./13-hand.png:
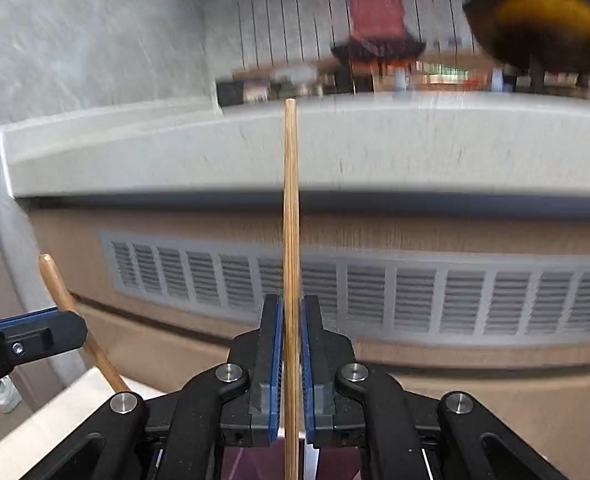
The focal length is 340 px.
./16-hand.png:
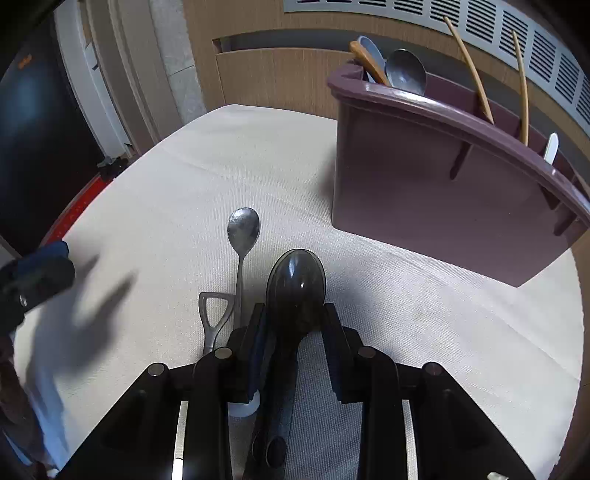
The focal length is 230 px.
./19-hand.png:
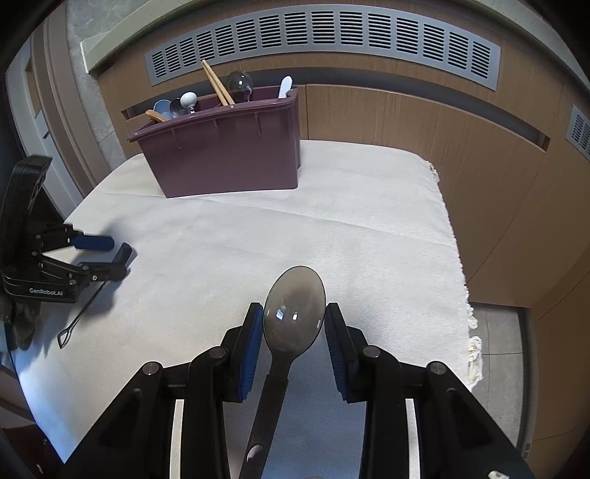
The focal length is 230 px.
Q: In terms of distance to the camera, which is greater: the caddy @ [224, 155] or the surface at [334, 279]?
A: the caddy @ [224, 155]
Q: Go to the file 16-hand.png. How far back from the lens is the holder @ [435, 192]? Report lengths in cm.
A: 9.5 centimetres
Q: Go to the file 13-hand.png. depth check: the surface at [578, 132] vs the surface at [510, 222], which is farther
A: the surface at [510, 222]
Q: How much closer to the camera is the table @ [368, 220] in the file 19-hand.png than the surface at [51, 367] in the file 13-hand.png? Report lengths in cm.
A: 23.4 centimetres
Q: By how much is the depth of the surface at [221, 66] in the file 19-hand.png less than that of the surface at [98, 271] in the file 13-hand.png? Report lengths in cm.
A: 11.9 centimetres
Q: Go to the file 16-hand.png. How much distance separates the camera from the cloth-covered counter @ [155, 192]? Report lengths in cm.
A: 18.9 centimetres
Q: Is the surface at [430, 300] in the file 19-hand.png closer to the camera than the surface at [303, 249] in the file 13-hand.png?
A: yes
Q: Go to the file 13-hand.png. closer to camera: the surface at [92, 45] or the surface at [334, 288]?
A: the surface at [334, 288]
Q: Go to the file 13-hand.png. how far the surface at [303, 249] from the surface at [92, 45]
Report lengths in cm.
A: 55.7 centimetres
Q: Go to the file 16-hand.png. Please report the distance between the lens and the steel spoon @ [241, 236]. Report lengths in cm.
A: 15.4 centimetres
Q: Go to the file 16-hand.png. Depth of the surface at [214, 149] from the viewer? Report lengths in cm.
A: 21.9 centimetres
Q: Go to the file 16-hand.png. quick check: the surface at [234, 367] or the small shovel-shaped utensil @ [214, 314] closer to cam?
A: the surface at [234, 367]
